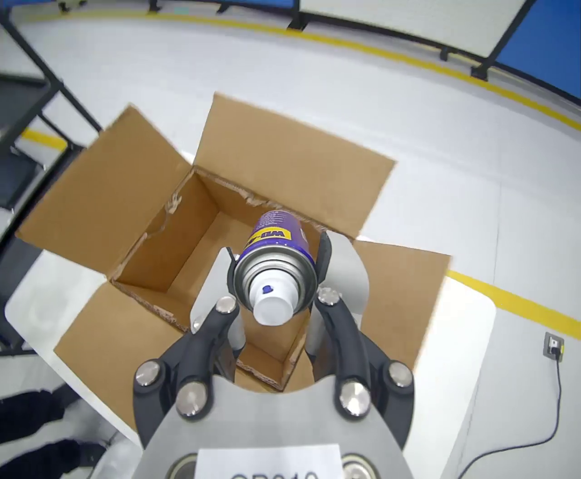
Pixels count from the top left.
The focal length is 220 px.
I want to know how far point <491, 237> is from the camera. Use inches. 44.0 inches
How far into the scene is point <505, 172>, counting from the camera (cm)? 126.6 centimeters
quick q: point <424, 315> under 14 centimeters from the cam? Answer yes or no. no
